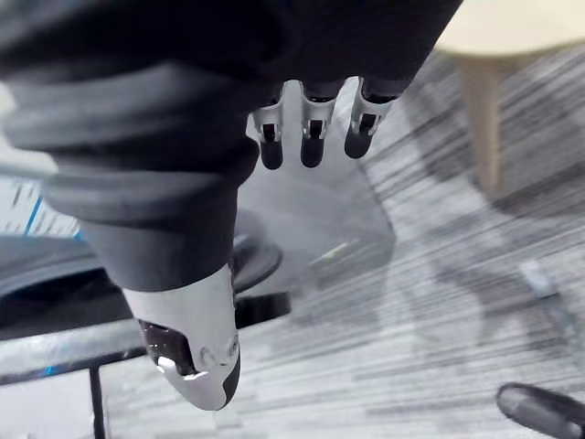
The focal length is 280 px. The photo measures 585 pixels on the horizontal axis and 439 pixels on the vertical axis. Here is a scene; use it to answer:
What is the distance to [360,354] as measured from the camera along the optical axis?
1.997 ft

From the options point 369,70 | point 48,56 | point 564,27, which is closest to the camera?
point 48,56

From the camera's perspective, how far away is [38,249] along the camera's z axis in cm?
18.4

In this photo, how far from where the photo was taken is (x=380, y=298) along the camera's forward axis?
58.9 centimetres

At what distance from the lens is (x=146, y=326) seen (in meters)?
0.095

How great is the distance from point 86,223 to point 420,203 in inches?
22.94

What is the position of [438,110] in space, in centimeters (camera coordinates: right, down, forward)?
(30.4, -23.7, 55.0)

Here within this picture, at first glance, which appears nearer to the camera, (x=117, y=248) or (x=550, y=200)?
(x=117, y=248)

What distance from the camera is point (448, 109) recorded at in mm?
538

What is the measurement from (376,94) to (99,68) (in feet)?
0.282

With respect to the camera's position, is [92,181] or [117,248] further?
[117,248]

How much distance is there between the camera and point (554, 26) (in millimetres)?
134

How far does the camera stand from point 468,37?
159mm

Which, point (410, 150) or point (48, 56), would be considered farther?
point (410, 150)

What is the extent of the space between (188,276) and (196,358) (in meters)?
0.036

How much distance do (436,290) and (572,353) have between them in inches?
7.98

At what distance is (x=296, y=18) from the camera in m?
0.049

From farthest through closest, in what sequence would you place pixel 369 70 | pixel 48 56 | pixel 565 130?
pixel 565 130 > pixel 369 70 > pixel 48 56

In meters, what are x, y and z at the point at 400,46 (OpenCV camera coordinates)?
(0.026, -0.041, 0.062)

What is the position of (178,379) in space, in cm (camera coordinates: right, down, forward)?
(-4.1, 5.7, 10.5)

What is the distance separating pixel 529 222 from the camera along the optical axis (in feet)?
1.482

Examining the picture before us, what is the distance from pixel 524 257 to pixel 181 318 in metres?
0.558

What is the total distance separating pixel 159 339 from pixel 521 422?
60.2 centimetres
